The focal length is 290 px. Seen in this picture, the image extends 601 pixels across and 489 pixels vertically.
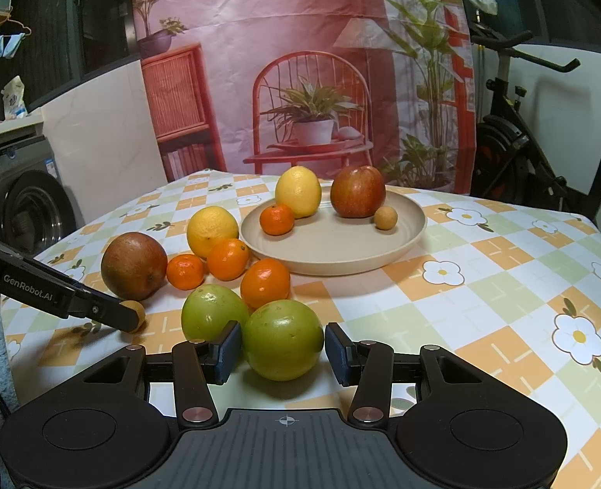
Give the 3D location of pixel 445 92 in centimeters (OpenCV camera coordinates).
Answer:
(57.4, -60.5, 92.8)

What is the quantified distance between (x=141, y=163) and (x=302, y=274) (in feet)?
3.873

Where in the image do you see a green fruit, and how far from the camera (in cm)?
[282,339], 12.9 cm

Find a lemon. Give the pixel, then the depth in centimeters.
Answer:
(298, 191), 33.2 centimeters

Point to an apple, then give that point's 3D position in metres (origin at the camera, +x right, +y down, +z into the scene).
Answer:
(358, 191), at (0.064, -0.059, 0.314)

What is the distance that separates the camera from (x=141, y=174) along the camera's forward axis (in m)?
1.143

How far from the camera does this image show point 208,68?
76.7 centimetres

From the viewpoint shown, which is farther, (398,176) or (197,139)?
(398,176)

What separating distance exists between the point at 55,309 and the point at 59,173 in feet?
4.640

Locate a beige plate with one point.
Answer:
(336,254)

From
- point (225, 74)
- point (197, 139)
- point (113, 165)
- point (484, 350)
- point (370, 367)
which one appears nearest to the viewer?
point (370, 367)

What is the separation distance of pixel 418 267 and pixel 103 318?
0.259 m

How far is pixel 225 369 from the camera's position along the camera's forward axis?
103 millimetres

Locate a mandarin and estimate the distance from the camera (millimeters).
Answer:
(276, 219), 312 millimeters

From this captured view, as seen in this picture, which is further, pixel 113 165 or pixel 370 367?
pixel 113 165

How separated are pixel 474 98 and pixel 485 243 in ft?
3.463

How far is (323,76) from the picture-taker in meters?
0.850

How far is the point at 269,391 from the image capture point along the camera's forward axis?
6.07 inches

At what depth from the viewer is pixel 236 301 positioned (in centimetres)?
17.7

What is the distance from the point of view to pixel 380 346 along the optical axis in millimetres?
95

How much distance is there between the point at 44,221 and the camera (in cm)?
94.4

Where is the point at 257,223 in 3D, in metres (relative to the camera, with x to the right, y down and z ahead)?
(-0.049, -0.025, 0.334)
